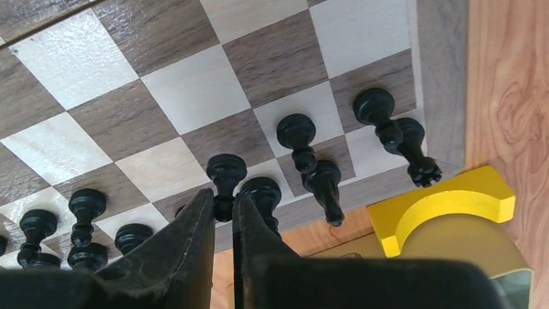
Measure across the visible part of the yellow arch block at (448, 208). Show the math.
True span ≈ 7.6 cm
Edge pixels: (375, 233), (509, 188)
Span in pixels = √((509 - 375)² + (233 - 188)²) = 141 px
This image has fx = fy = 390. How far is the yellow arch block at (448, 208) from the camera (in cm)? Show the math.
Distance = focal length × true span / span in pixels = 390 × 7.6 / 141 = 21.0 cm
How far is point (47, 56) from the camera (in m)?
0.127
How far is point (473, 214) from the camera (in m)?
0.236
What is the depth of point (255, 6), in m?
0.123
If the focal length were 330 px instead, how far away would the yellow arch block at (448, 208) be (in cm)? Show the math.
Distance = focal length × true span / span in pixels = 330 × 7.6 / 141 = 17.8 cm
